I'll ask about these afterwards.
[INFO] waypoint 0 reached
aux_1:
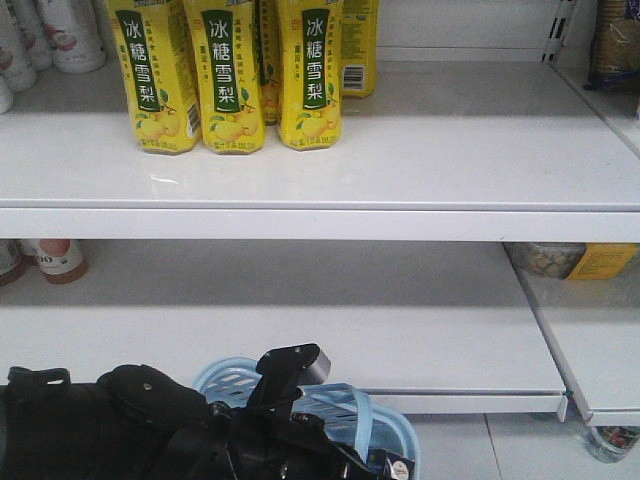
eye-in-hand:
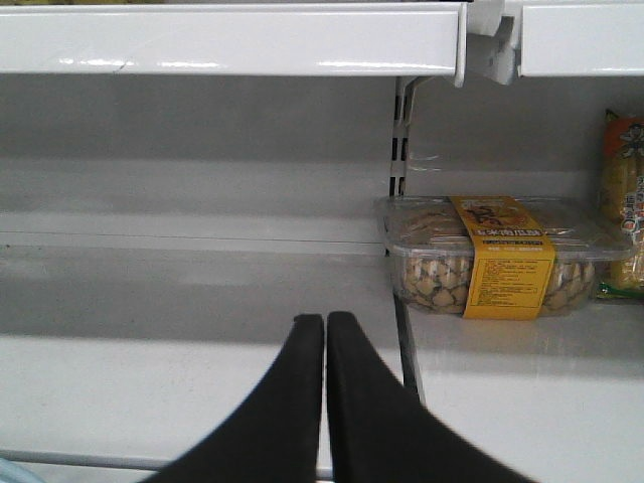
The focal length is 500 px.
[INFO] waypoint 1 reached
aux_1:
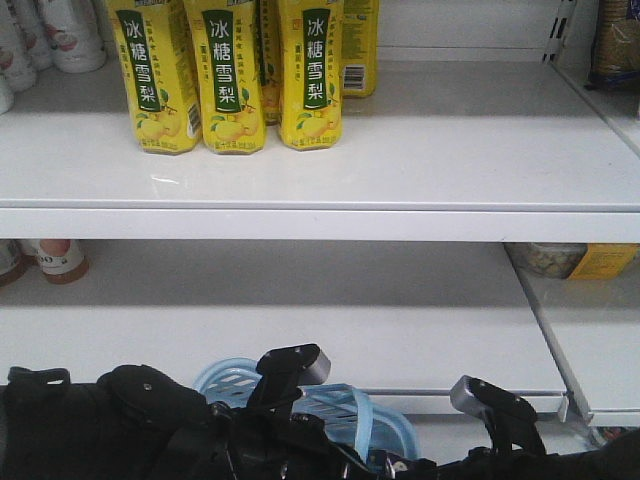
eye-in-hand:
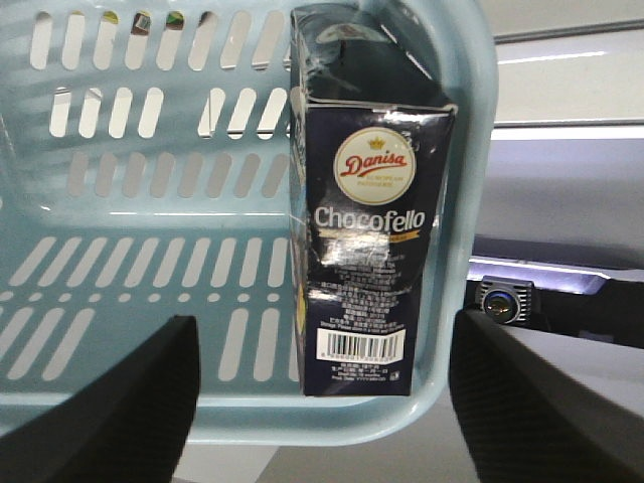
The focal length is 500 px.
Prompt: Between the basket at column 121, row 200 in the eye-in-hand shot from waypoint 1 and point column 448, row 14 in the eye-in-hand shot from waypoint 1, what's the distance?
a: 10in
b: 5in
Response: a: 10in

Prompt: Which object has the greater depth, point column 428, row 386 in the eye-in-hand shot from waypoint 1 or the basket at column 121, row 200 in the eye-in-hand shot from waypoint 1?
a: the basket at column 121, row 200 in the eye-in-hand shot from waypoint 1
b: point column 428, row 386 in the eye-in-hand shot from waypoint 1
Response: a: the basket at column 121, row 200 in the eye-in-hand shot from waypoint 1

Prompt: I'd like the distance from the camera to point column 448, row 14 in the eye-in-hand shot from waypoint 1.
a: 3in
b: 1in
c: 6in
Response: c: 6in

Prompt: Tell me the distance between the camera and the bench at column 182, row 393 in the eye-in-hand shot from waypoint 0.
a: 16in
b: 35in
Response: a: 16in

